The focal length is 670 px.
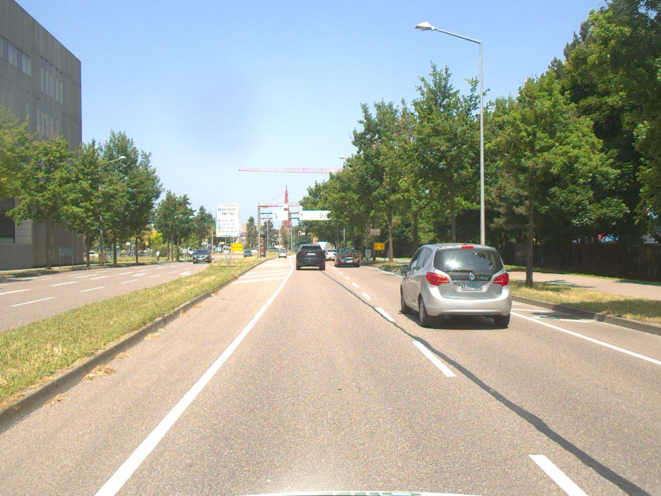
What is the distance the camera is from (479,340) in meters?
11.2

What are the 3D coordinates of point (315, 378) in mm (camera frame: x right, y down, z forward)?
(-169, 1446, 7771)

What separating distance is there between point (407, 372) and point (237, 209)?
37653 mm

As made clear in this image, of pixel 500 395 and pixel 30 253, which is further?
pixel 30 253

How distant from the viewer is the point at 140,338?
1057 centimetres

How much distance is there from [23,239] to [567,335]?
63.3 meters

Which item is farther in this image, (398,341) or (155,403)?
(398,341)

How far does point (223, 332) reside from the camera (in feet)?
39.4

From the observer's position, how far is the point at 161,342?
10.5m

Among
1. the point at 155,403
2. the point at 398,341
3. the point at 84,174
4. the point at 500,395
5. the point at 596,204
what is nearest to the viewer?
the point at 155,403

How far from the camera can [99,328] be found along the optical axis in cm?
1048

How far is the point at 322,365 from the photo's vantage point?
8654 mm

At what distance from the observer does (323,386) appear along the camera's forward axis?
7.33 meters

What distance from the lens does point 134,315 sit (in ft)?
40.9

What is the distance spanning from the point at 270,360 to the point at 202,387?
74.9 inches

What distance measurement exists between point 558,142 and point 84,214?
152 ft

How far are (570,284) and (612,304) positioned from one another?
8299 mm

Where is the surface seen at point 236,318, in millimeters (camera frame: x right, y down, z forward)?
(-2003, 1422, 14177)

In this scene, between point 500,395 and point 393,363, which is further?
point 393,363

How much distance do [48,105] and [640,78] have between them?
68.7 m

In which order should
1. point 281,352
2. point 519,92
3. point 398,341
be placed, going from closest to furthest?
point 281,352
point 398,341
point 519,92

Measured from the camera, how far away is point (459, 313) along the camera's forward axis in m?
11.9

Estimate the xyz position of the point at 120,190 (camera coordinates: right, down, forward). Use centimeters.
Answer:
(-1948, -505, 6196)
